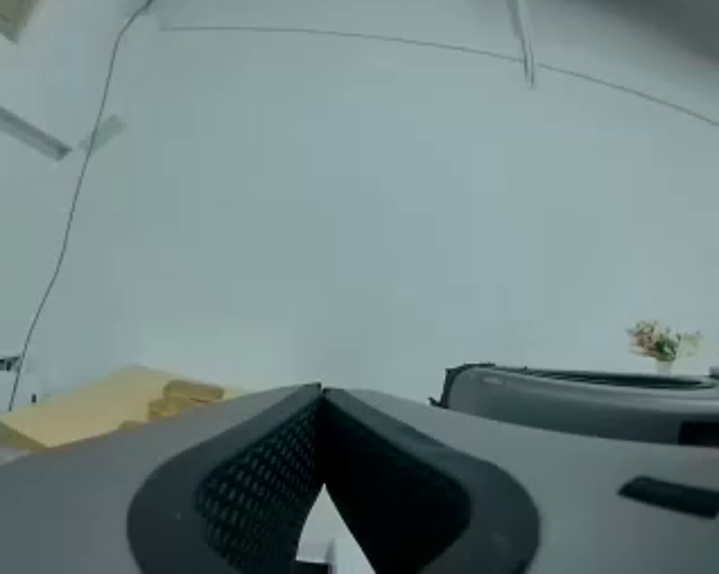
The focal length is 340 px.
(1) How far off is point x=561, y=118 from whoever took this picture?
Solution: 1224 mm
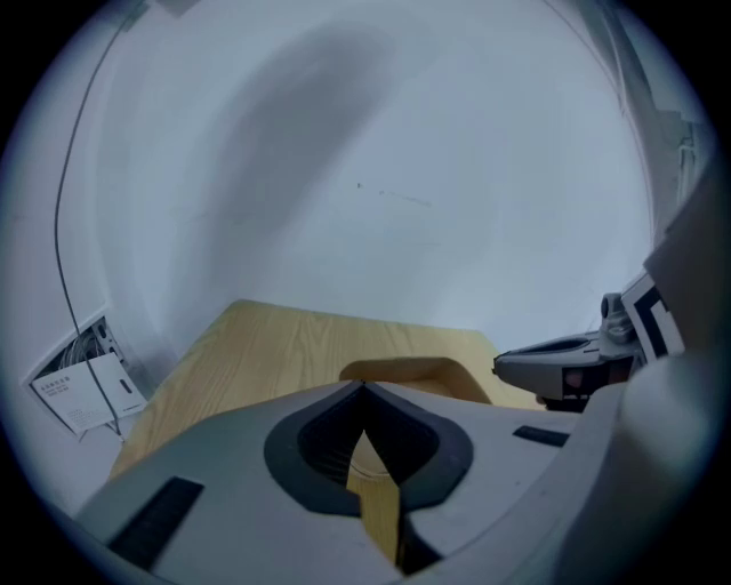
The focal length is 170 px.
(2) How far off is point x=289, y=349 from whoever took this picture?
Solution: 241 mm
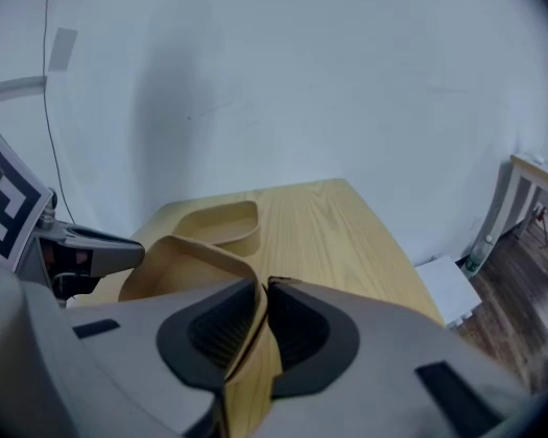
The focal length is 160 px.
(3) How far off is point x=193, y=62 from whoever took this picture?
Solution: 249 mm
